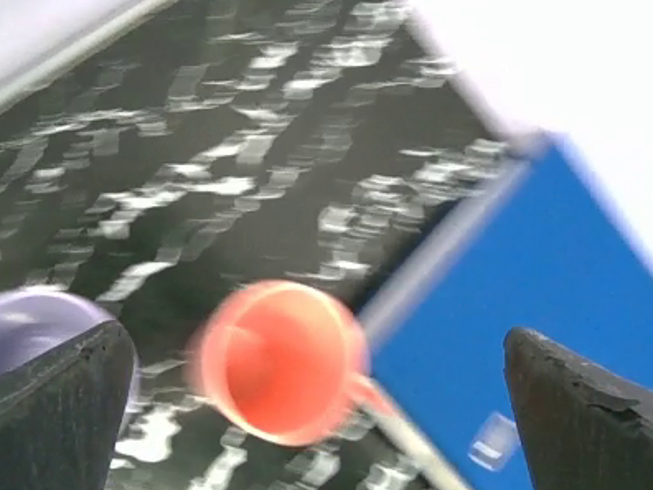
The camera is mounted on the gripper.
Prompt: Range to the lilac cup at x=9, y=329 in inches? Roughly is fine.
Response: roughly 12 in

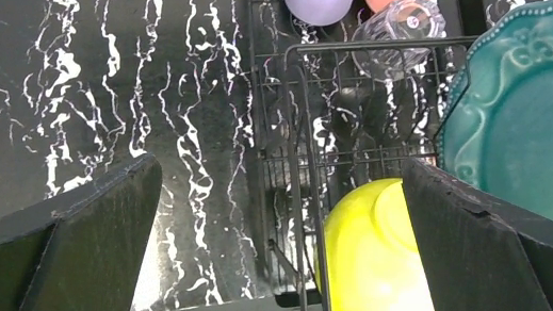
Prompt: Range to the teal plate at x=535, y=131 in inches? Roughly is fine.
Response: roughly 10 in

